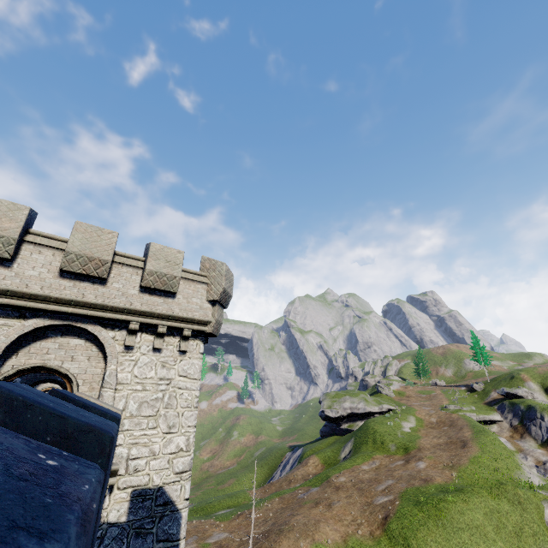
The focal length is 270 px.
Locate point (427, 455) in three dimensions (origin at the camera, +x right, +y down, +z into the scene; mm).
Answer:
(17380, 20479, 30984)

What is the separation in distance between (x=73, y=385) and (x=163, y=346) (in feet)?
9.83

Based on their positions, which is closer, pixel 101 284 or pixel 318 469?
pixel 101 284

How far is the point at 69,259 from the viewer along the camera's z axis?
29.9ft

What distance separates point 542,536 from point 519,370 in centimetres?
4419

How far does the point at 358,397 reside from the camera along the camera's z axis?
51.0 m

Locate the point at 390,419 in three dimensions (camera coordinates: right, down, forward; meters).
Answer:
(17.62, 22.01, 41.31)

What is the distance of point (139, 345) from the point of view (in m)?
10.3

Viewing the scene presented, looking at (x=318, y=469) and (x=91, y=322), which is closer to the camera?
(x=91, y=322)

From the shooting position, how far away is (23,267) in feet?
28.4

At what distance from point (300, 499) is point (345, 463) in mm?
8021

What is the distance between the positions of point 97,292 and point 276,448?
67.9 m

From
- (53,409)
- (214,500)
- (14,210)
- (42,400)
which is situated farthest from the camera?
(214,500)

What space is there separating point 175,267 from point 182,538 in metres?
9.35

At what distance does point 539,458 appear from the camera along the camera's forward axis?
31625 millimetres

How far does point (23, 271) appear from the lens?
28.3 ft

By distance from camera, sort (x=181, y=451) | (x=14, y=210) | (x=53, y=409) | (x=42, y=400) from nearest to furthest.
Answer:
(x=53, y=409) < (x=42, y=400) < (x=14, y=210) < (x=181, y=451)

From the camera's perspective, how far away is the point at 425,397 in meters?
54.2

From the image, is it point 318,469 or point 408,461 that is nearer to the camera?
point 408,461

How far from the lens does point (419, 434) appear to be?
122 feet

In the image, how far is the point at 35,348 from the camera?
8844 mm

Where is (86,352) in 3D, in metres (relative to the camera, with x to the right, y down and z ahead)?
(-6.53, 2.72, 9.52)

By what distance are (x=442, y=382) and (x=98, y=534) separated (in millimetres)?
74631
